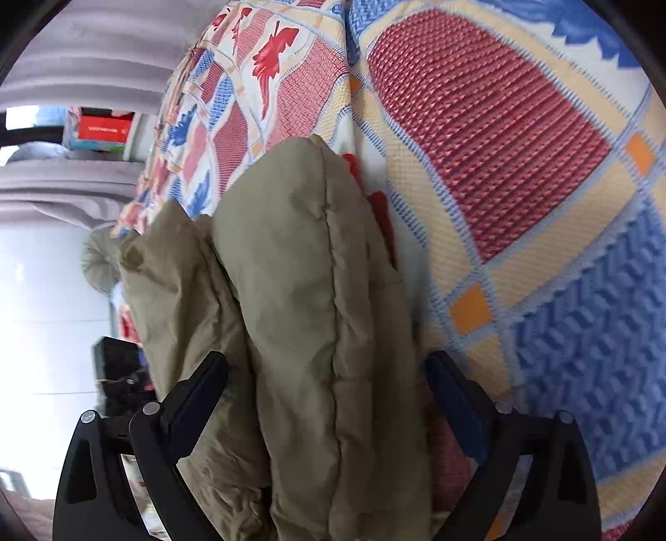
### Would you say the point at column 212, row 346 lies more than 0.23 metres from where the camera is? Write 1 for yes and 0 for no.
0

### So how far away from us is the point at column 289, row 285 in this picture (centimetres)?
9.7 centimetres.

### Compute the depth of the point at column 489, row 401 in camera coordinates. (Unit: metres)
0.070 metres.

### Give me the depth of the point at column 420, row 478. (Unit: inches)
4.0 inches.

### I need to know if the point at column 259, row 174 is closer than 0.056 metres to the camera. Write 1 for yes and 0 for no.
0

